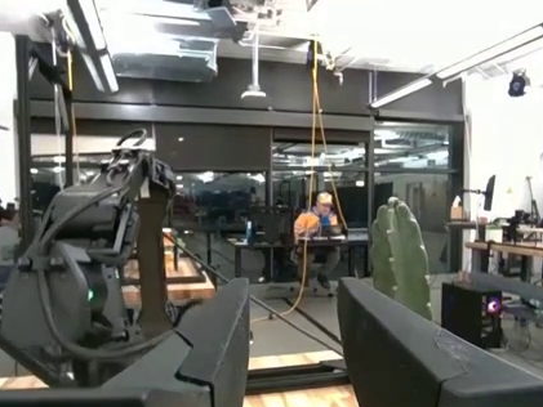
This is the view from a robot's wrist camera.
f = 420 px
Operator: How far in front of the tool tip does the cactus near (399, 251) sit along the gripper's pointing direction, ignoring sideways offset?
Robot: About 33.8 centimetres.
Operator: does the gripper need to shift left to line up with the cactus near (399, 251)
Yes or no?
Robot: No.
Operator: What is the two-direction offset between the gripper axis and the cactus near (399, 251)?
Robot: 14.2 centimetres to the right and 13.5 centimetres down.
